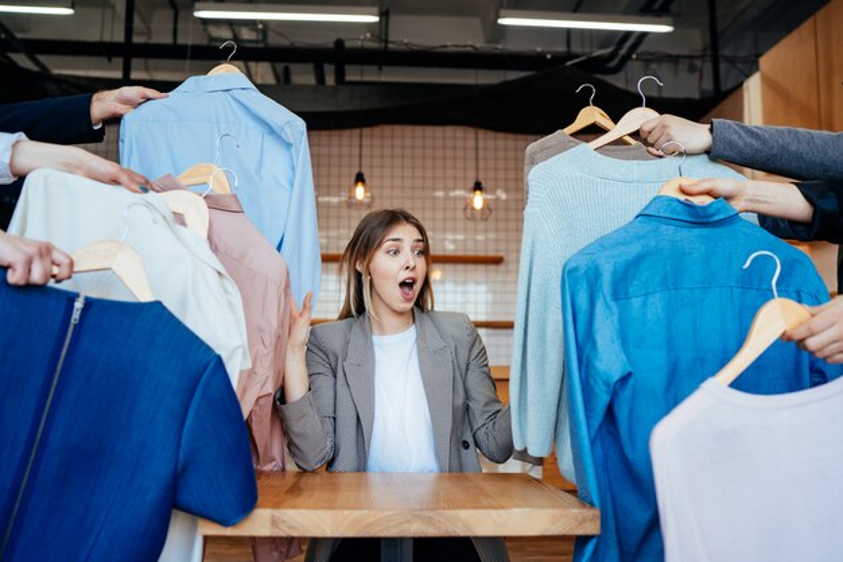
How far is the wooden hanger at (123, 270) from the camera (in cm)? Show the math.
Opposite edges: (73, 258), (155, 297)
True span: about 18.0 cm
Span in the image = sqrt((155 - 73)^2 + (297 - 258)^2) = 91 px
Focal length: about 670 px
Distance = focal length * true span / span in the image = 670 * 18.0 / 91 = 132.5 cm
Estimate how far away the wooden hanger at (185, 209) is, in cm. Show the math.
Opposite edges: (161, 192), (206, 239)
True span: about 16.6 cm
Span in the image = sqrt((206 - 161)^2 + (239 - 192)^2) = 65 px
Distance = focal length * true span / span in the image = 670 * 16.6 / 65 = 171.1 cm
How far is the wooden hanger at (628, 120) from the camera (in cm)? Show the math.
Opposite edges: (654, 76), (594, 149)
True span: about 27.4 cm
Span in the image = sqrt((654 - 594)^2 + (149 - 76)^2) = 94 px
Distance = focal length * true span / span in the image = 670 * 27.4 / 94 = 195.3 cm
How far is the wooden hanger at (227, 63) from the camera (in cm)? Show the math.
Opposite edges: (226, 40), (226, 73)
True span: about 12.2 cm
Span in the image = 73 - 40 = 33 px
Distance = focal length * true span / span in the image = 670 * 12.2 / 33 = 247.7 cm
